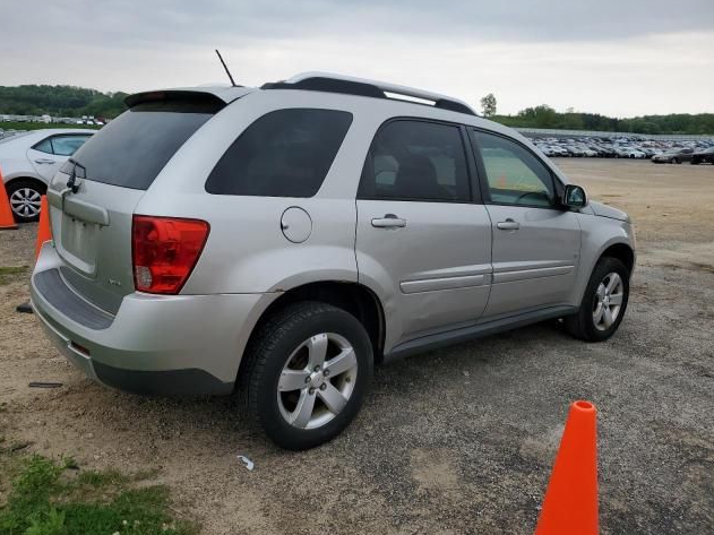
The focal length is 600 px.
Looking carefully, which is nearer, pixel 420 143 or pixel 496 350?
pixel 420 143

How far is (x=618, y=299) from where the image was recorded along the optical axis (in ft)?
16.6

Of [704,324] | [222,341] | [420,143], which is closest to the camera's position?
[222,341]

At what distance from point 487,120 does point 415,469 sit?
2.38m

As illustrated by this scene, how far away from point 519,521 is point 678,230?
35.4 feet

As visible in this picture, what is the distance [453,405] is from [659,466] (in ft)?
3.77

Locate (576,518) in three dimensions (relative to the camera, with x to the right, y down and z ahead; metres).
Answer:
(0.78, 0.89, 2.14)

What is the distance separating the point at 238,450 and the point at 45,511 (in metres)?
0.91

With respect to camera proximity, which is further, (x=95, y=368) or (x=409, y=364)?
(x=409, y=364)

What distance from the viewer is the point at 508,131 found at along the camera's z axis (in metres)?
4.20

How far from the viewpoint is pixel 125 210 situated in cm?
260

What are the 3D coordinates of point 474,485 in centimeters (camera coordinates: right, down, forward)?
(56, 103, 286)

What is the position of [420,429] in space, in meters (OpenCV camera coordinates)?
(0.35, 0.91, 3.39)

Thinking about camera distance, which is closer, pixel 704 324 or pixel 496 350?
pixel 496 350

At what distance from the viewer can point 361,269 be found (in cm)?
306

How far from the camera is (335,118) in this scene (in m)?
3.16

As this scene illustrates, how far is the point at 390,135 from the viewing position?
3374 millimetres

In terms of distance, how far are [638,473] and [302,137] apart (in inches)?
93.5

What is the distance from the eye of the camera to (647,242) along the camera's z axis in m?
10.2

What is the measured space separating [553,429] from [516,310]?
1.00 metres

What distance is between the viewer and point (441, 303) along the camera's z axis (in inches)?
141

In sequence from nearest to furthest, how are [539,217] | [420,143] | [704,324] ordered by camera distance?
[420,143] < [539,217] < [704,324]

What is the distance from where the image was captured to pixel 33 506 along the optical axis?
2.52 m
